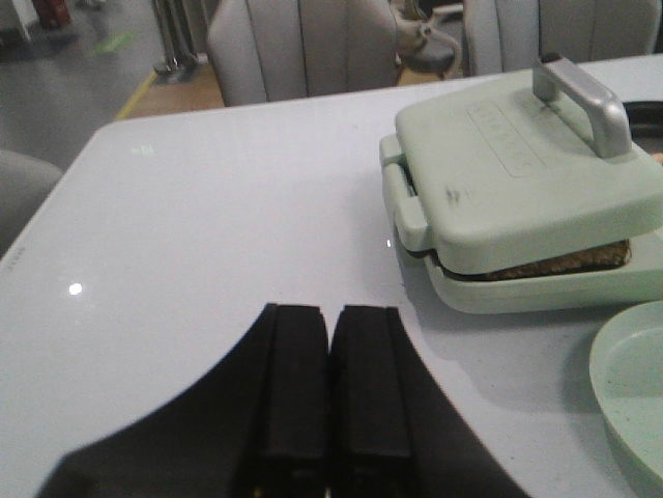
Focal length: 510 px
Distance of the surface at (x=120, y=331) relative to the surface at (x=626, y=281)? Give it in millimetres. Answer: 413 mm
Work out how far the surface at (x=428, y=326) is from the camera's viewpoint. Give it in millimetres. Answer: 424 mm
What is the distance between the camera and the surface at (x=84, y=468)? Give it in millimetres. Answer: 62 mm
Measured from the camera, is the surface at (x=96, y=275) farther than the surface at (x=120, y=331)? Yes or no? Answer: yes
Judging from the image, how far is the surface at (x=124, y=462) from the surface at (x=84, y=468)? Give it in millimetres. Answer: 5 mm
Along the viewing direction, how far away is the surface at (x=361, y=83)? Give it in millimetres. Answer: 1301 mm
How much is the distance from the surface at (x=428, y=326) to the surface at (x=96, y=275)? Give it in millimetres. Answer: 339 mm
